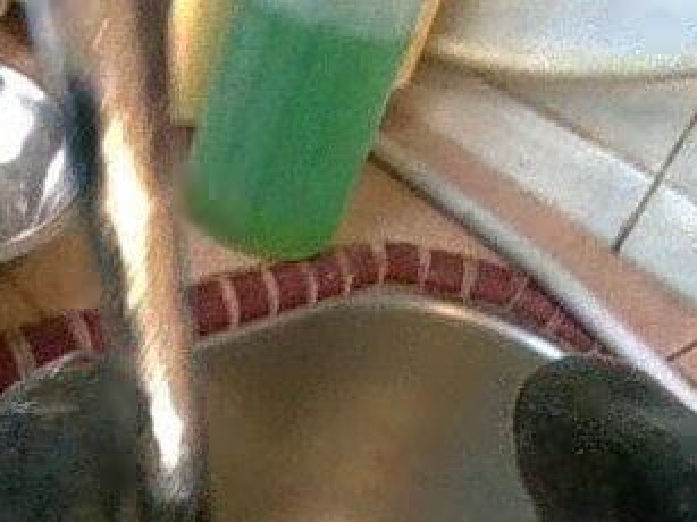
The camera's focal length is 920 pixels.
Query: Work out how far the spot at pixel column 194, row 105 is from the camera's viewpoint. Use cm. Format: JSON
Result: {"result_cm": 32.8}
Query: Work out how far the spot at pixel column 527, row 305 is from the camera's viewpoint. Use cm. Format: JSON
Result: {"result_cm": 36.3}
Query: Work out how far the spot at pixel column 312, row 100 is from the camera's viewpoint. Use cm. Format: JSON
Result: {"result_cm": 28.9}
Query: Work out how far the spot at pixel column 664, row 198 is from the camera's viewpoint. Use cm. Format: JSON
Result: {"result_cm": 41.0}
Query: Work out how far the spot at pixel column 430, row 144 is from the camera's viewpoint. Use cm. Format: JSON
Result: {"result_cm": 45.6}
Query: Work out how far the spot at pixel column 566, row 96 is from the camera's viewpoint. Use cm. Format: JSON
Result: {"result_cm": 42.9}
